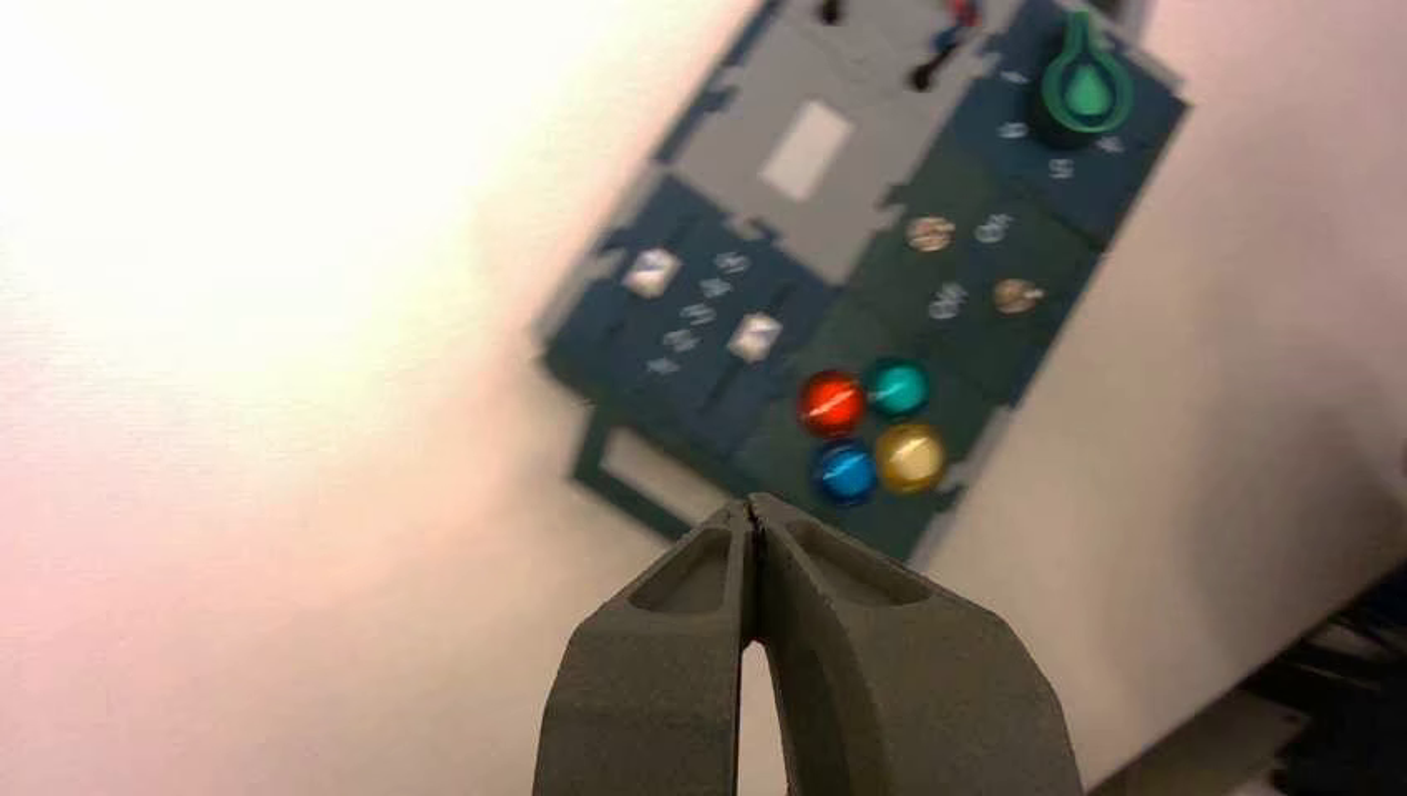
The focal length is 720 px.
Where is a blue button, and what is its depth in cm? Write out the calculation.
Position in the image: (845, 473)
Edges: (847, 443), (847, 503)
Size in pixels = 503 - 443 = 60 px
Actual size ≈ 2.7 cm
Depth = focal length * actual size / size in pixels = 720 * 2.7 / 60 = 32.4 cm
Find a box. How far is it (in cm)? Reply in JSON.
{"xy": [825, 153], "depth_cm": 34.8}
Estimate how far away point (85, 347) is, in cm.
37.4
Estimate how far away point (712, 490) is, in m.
0.40
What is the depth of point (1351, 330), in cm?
48.4
